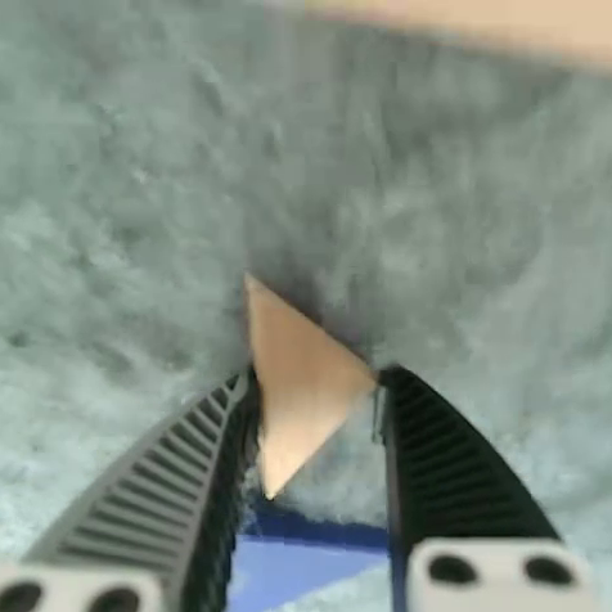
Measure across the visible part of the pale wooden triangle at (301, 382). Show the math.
Physical size ~ 2.4 cm
Endpoints: (260, 386), (376, 376)
Size in the image = sqrt((376 - 260)**2 + (386 - 376)**2) = 116 px
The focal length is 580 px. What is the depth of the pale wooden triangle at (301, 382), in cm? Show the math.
Depth = focal length * physical size / size in the image = 580 * 2.4 / 116 = 12.0 cm
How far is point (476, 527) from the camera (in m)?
0.08
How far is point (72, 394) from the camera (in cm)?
12.4
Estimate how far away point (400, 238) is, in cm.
11.0
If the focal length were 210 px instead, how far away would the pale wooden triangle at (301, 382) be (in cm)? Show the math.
Depth = focal length * physical size / size in the image = 210 * 2.4 / 116 = 4.3 cm
